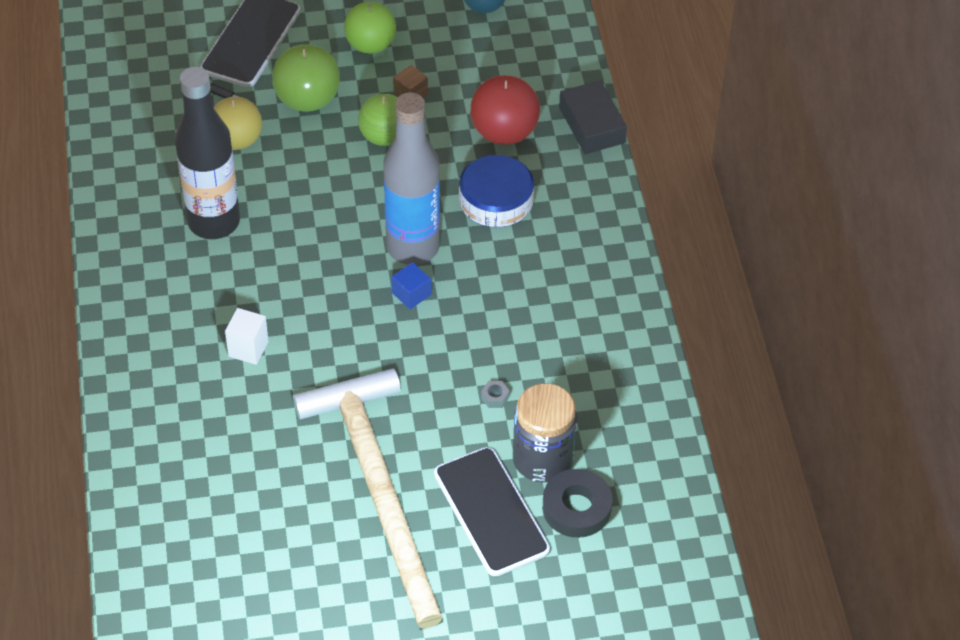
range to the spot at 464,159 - 248 centimetres
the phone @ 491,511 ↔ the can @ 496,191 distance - 41 centimetres
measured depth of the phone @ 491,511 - 218 centimetres
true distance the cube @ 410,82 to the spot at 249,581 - 67 centimetres
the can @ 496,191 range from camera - 240 centimetres
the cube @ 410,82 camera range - 251 centimetres
